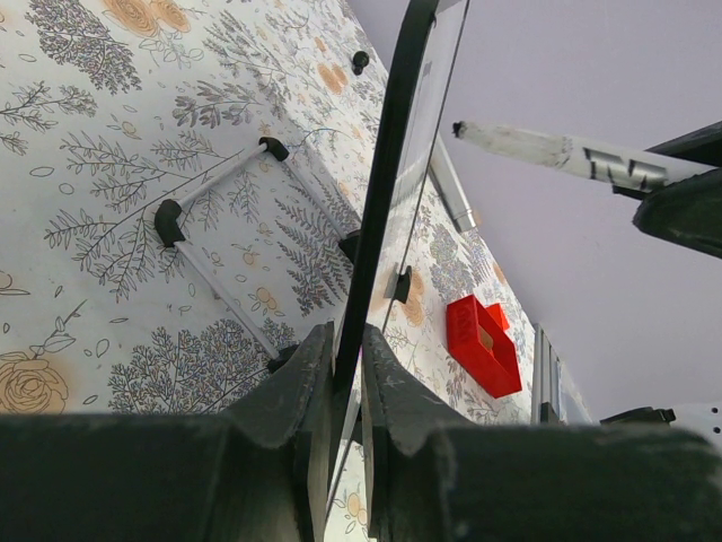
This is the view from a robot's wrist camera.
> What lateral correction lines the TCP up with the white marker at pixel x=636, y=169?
Right: 7.7 centimetres
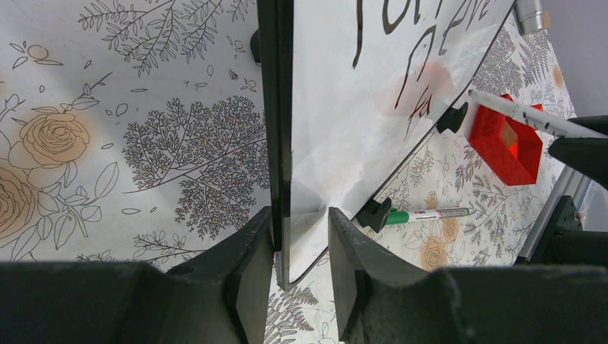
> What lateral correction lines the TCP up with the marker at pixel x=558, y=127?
Right: 14.6 centimetres
